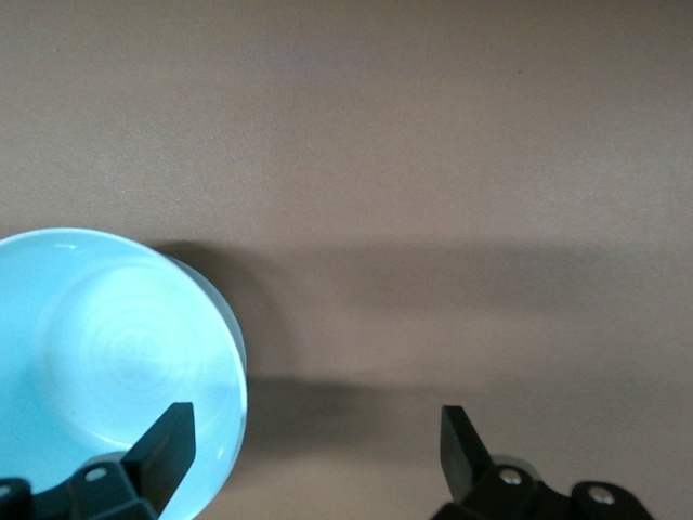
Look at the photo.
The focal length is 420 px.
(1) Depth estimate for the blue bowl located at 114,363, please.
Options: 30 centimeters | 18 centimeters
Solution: 18 centimeters
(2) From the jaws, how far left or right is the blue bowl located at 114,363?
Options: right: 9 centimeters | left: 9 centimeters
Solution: left: 9 centimeters
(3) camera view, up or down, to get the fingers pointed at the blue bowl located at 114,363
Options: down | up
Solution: up
